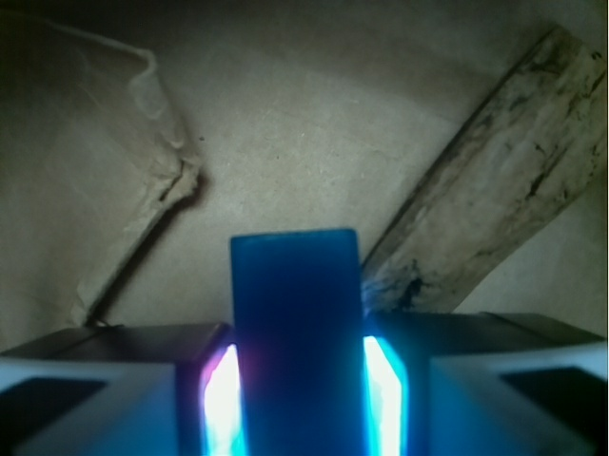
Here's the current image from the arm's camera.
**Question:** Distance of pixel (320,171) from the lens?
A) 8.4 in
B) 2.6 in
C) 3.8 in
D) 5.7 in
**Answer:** B) 2.6 in

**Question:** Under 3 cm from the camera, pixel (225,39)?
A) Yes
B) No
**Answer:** B) No

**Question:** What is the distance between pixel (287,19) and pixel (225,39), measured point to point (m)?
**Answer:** 0.013 m.

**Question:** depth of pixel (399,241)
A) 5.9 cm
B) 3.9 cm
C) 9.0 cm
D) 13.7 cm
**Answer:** A) 5.9 cm

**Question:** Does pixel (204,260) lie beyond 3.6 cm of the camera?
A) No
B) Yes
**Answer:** B) Yes

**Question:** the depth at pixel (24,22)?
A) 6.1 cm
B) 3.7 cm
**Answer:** A) 6.1 cm

